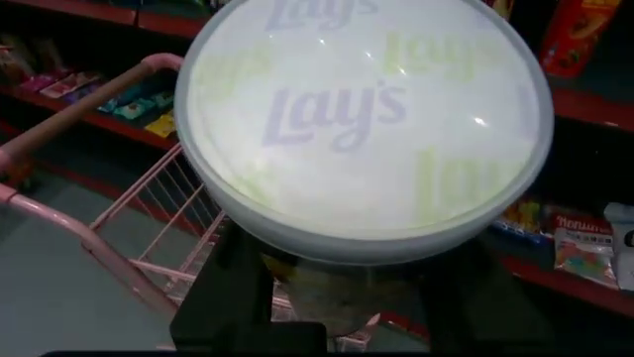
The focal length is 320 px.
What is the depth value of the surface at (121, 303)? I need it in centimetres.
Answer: About 122 centimetres
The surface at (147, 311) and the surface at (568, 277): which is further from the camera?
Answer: The surface at (147, 311)
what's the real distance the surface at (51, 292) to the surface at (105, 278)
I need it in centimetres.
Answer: About 21 centimetres
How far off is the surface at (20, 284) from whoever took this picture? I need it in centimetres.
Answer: About 128 centimetres
